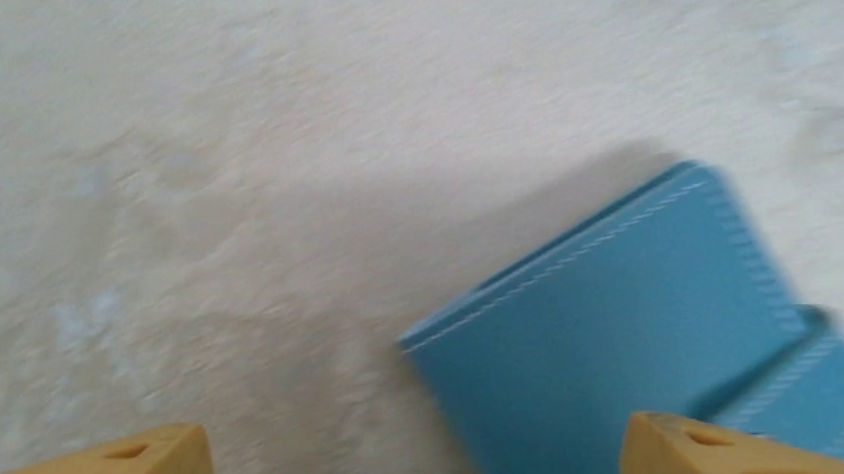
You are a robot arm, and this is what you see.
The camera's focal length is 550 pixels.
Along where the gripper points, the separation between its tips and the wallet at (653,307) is 1.0 in.
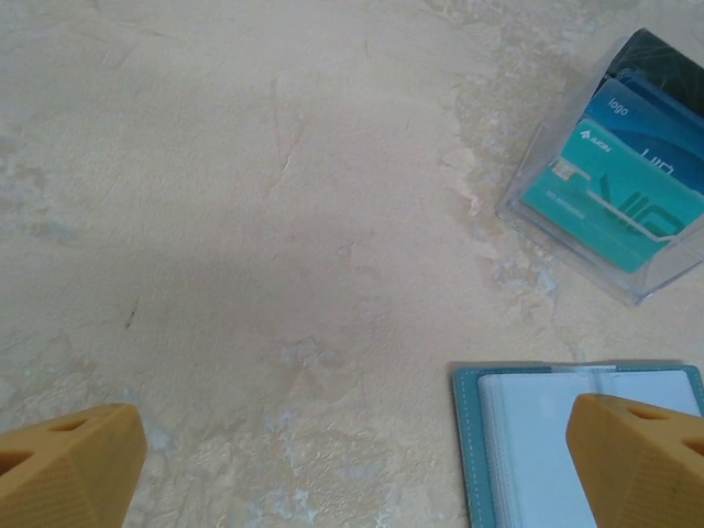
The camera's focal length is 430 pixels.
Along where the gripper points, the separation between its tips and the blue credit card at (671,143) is 7.1 in.
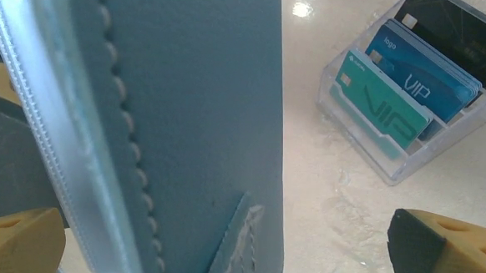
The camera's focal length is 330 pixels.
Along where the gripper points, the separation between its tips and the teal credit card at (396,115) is 6.3 in.
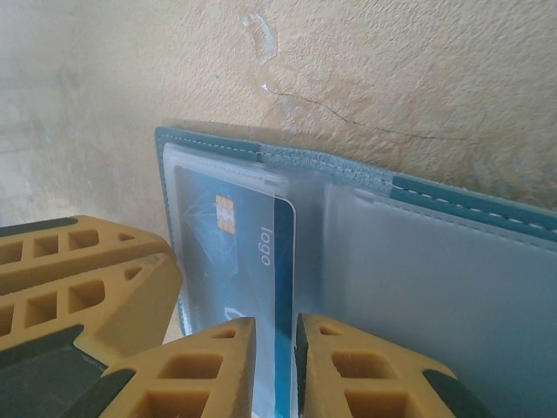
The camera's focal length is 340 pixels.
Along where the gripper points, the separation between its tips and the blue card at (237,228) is 0.7 in.
